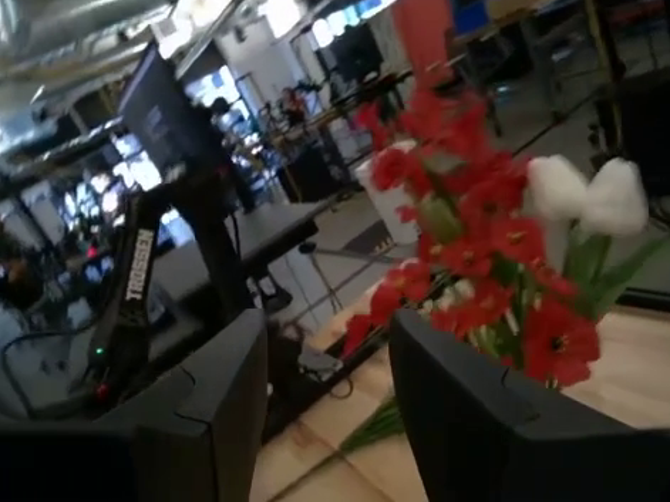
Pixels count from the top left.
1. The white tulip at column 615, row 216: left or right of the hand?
Right, no doubt.
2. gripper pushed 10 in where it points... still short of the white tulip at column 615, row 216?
Nope.
